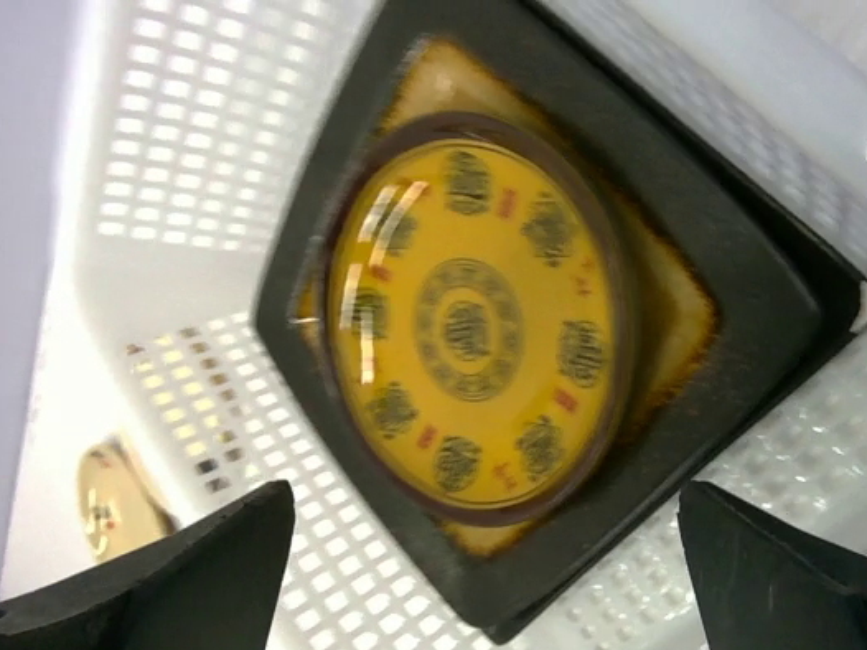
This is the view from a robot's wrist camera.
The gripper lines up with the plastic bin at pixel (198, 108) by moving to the left.
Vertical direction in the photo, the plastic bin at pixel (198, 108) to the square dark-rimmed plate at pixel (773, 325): down.
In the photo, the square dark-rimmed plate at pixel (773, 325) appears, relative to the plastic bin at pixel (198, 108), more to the right.
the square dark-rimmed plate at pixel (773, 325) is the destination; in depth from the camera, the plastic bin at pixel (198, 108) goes closer
